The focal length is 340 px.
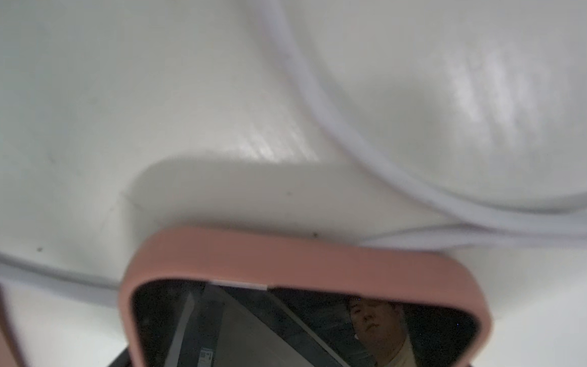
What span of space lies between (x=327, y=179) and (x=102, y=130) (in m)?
0.042

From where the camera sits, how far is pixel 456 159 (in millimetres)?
63

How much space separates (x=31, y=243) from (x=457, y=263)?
96mm

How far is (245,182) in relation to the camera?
2.65 inches

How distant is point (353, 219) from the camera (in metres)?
0.072

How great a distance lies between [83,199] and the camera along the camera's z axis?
7.1 centimetres

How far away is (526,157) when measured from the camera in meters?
0.062

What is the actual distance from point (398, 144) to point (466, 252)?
32 mm

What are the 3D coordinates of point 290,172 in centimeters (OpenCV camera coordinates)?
(-0.1, -0.2, 6.6)

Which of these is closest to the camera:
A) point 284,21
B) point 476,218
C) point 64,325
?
point 284,21

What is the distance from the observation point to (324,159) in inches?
2.50

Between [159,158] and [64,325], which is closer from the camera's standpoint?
[159,158]

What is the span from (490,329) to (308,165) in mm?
46

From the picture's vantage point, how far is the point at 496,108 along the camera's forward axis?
5.6cm

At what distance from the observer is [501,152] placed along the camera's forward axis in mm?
62

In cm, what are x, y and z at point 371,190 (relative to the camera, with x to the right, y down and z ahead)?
(1.5, 0.1, 6.7)

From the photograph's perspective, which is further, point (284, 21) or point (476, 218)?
point (476, 218)

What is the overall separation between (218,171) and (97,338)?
2.86 inches

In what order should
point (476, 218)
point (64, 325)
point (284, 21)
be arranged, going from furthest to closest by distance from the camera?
point (64, 325) → point (476, 218) → point (284, 21)

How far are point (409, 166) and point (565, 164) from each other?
0.028 m

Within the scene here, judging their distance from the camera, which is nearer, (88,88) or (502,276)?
(88,88)

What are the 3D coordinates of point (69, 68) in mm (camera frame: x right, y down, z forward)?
(-37, -18, 54)

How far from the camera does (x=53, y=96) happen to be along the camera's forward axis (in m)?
0.057
